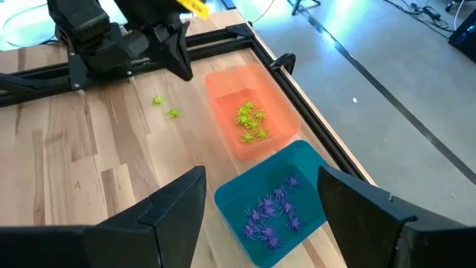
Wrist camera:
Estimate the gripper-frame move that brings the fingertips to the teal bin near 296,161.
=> 8.8 centimetres to the right, then 14.9 centimetres down, then 30.5 centimetres forward
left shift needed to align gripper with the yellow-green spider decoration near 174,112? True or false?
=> True
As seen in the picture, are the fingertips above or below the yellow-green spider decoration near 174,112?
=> Below
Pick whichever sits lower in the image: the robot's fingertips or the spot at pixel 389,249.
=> The spot at pixel 389,249
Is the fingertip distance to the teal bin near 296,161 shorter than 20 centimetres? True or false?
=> False
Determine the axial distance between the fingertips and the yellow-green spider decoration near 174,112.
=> 39.4 centimetres
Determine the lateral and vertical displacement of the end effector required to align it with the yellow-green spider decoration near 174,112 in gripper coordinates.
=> 15.5 centimetres to the left, then 8.1 centimetres down
